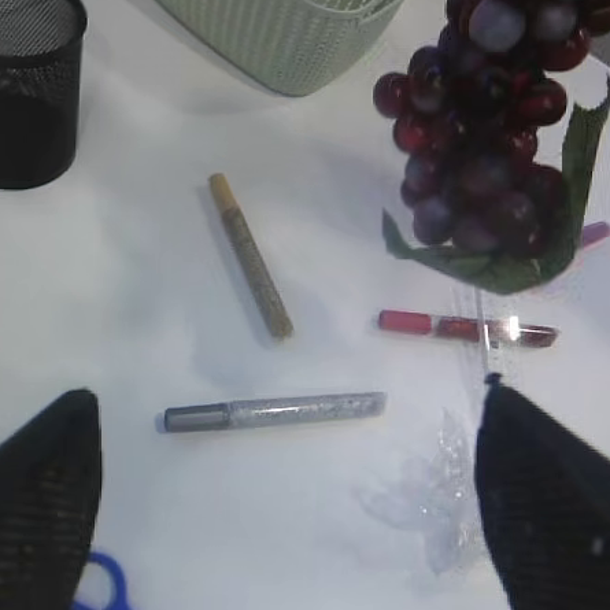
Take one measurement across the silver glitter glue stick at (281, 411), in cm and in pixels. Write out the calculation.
True size ~ 12.8 cm
Opposite edges: (165, 420), (384, 404)
Apparent size = sqrt((384 - 165)**2 + (420 - 404)**2) = 220 px
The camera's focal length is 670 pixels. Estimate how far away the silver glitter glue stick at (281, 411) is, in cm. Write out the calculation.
Distance from the camera = focal length * true size / apparent size = 670 * 12.8 / 220 = 39.0 cm
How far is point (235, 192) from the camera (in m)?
0.475
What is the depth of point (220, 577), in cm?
32.7
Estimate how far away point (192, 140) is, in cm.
49.4
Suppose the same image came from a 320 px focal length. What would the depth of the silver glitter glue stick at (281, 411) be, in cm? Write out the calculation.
Distance from the camera = focal length * true size / apparent size = 320 * 12.8 / 220 = 18.6 cm
